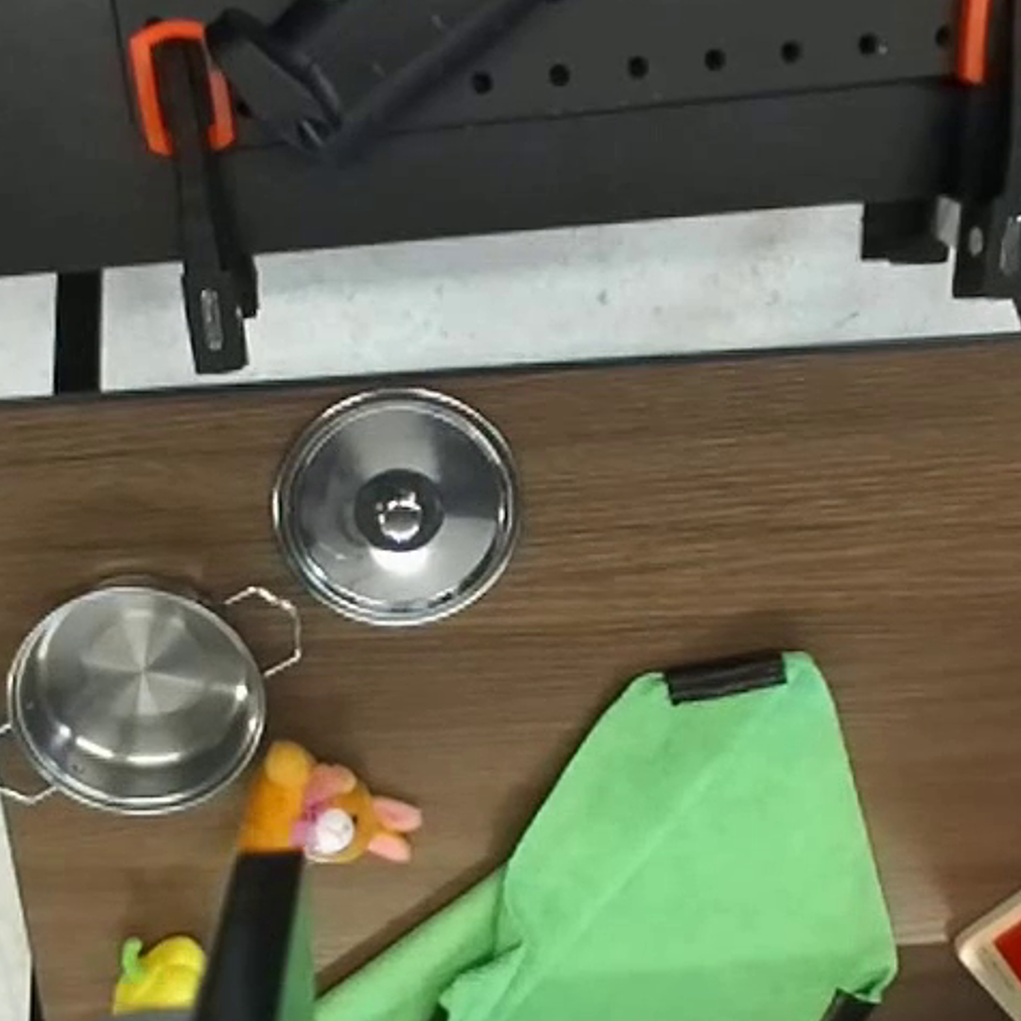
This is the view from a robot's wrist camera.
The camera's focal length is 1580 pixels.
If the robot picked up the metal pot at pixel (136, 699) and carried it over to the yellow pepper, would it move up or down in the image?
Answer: down
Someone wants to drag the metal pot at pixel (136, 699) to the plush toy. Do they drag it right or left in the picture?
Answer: right
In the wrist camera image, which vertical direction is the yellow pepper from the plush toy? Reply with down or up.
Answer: down
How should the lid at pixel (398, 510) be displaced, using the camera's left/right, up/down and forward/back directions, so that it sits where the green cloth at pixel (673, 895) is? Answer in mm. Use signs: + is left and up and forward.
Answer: -126, -170, 99
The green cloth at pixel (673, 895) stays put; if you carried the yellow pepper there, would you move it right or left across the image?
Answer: right
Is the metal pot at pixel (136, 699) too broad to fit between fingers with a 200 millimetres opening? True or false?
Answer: false
